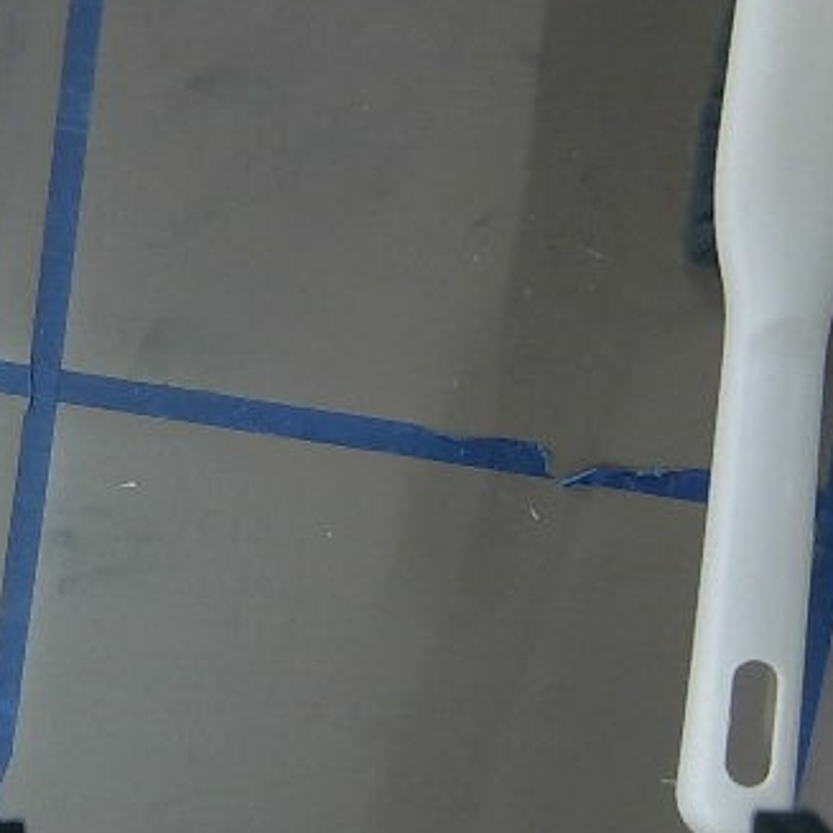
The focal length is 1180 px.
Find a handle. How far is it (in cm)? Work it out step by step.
Location: (768, 421)
Endpoints: (701, 579), (807, 587)
Apparent size = √((807 - 701)² + (587 - 579)²) = 106 px
Actual size ≈ 2.4 cm
Distance = focal length × actual size / apparent size = 1180 × 2.4 / 106 = 26.7 cm
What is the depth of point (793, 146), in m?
0.279
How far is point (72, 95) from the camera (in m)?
0.352
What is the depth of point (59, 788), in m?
0.375
